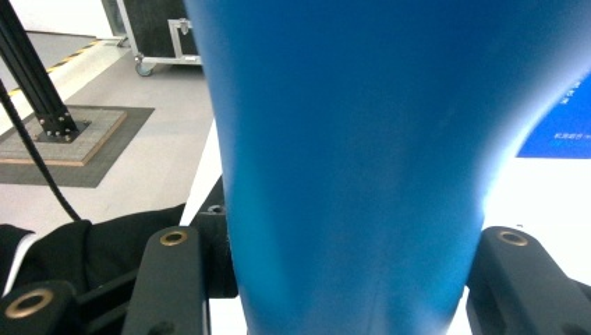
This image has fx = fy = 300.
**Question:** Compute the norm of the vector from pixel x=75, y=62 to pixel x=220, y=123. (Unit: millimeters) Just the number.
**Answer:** 2507

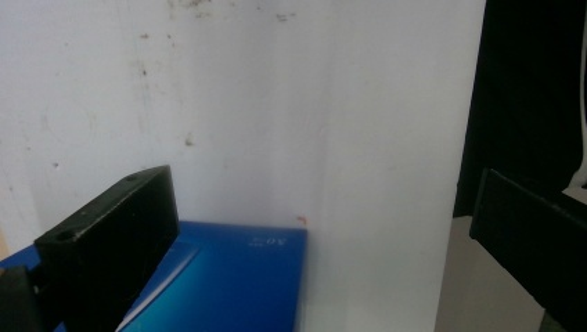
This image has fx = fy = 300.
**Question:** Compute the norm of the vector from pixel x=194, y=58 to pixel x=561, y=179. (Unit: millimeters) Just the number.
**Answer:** 417

